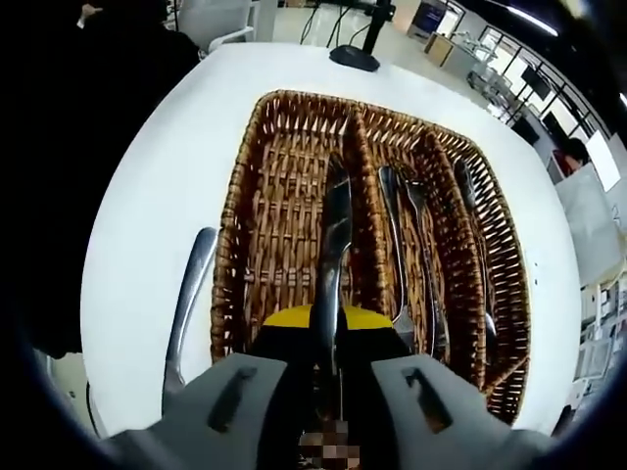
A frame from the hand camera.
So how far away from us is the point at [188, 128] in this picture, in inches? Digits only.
7.1

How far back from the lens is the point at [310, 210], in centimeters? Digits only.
16.2

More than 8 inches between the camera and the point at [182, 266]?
no

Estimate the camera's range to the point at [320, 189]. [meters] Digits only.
0.173

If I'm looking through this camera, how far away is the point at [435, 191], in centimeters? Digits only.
17.7

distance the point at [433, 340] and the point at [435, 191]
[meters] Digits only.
0.134

